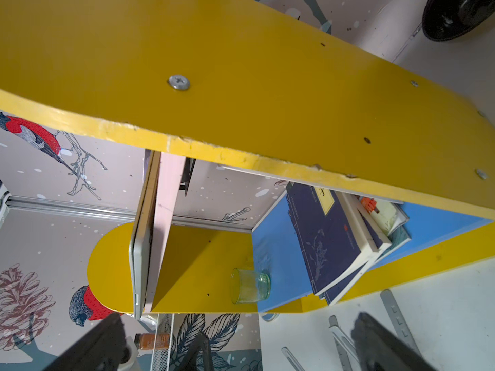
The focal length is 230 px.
end-effector offset to the silver metal folding stand at (343, 342): Right by 152 mm; down by 237 mm; forward by 146 mm
